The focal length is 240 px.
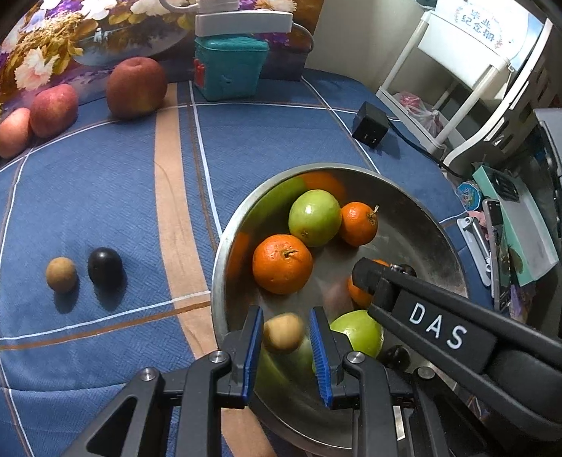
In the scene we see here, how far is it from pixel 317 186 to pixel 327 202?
3.2 centimetres

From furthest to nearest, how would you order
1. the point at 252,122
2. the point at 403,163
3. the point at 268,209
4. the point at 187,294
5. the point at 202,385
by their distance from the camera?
the point at 403,163
the point at 252,122
the point at 268,209
the point at 187,294
the point at 202,385

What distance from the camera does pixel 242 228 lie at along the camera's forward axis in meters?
0.145

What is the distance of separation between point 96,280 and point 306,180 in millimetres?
172

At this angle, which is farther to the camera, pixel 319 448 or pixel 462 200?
pixel 462 200

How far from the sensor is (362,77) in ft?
1.516

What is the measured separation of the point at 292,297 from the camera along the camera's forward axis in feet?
0.530

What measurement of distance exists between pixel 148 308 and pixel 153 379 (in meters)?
0.086

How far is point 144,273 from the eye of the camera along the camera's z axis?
5.46 inches

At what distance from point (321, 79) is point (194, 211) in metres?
0.380

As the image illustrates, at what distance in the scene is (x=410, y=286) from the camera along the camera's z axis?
0.059 metres

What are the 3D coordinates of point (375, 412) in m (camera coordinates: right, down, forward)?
(0.026, 0.049, 0.045)

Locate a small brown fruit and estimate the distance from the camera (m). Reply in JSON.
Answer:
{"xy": [283, 333], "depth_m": 0.110}

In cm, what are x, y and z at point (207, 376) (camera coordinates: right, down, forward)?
(-2.4, 4.7, 6.1)

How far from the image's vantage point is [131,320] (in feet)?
0.398

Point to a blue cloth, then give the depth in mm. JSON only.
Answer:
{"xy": [89, 196], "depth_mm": 152}

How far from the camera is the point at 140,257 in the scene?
143 mm

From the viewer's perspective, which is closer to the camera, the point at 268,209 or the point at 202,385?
the point at 202,385

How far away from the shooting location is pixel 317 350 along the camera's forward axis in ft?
0.275
